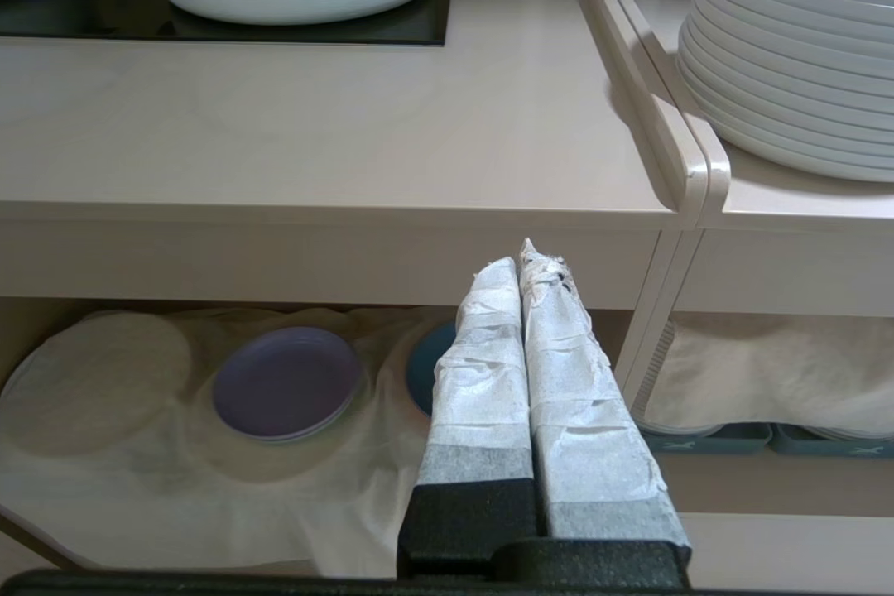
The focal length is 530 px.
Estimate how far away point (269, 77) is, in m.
0.46
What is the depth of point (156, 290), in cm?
40.6
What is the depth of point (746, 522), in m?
0.70
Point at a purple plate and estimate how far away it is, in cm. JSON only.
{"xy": [287, 382], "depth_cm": 74.0}
